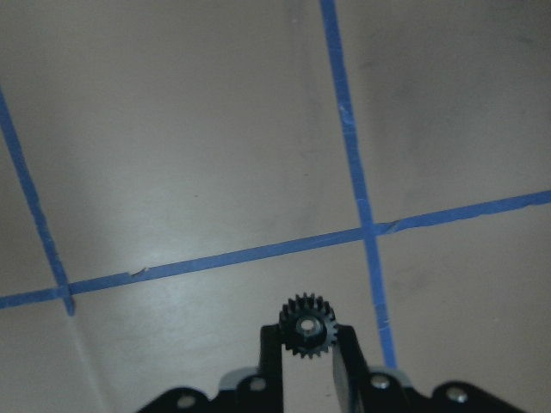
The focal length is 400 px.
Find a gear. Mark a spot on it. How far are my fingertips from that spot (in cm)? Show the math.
Where the fingertips would meet: at (306, 350), depth ≈ 16.0 cm
Gear: at (306, 318), depth ≈ 15.7 cm
Forward = object depth - fingertip depth = 15.7 - 16.0 = -0.3 cm
Right of the fingertips ≈ 0.0 cm
Down from the fingertips ≈ -1.3 cm
Distance = sqrt(forward^2 + right^2 + down^2) = sqrt((-0.3)^2 + 0.0^2 + (-1.3)^2) = 1.3 cm
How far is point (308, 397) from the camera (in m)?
0.345
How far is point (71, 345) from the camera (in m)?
0.334
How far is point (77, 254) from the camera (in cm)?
31.5
